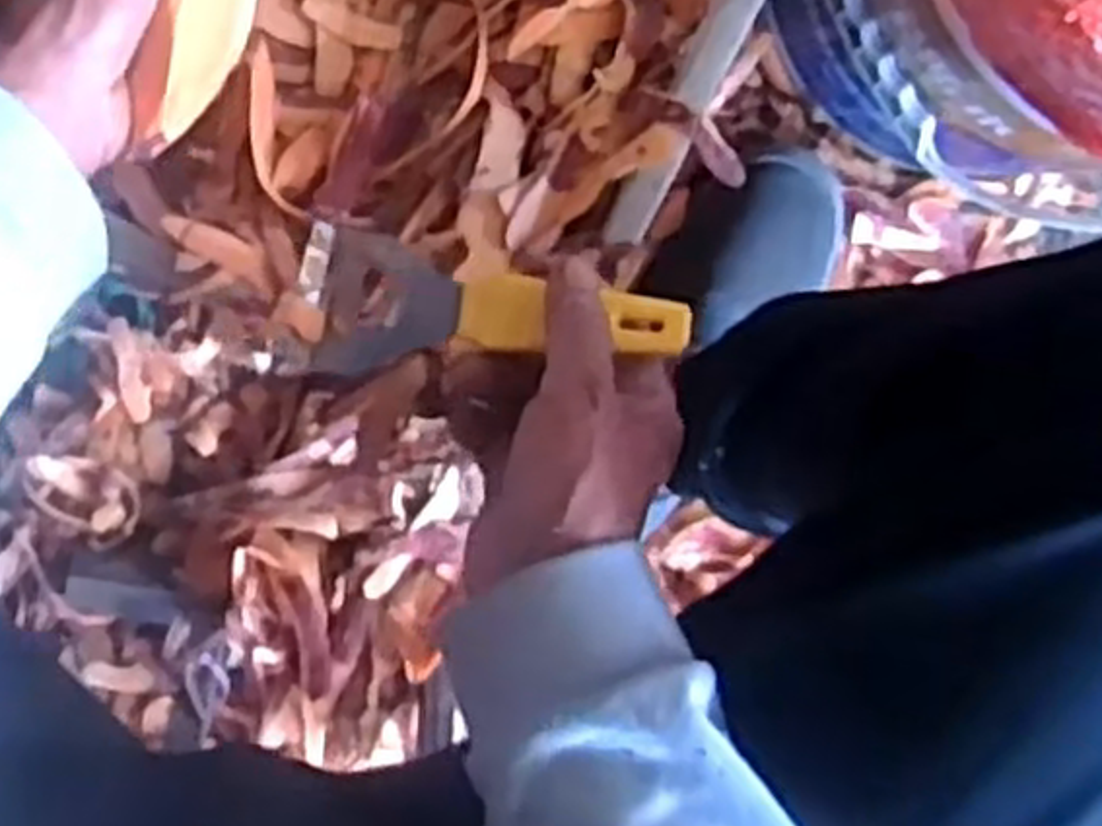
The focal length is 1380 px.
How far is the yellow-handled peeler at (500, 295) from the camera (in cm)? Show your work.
Edges: (347, 251), (692, 321)
Actual span ≈ 13.3 cm
Apparent span = √((692 − 347)² + (321 − 251)²) = 352 px
Distance = focal length × actual span ÷ apparent span = 1380 × 13.3 ÷ 352 = 52.1 cm
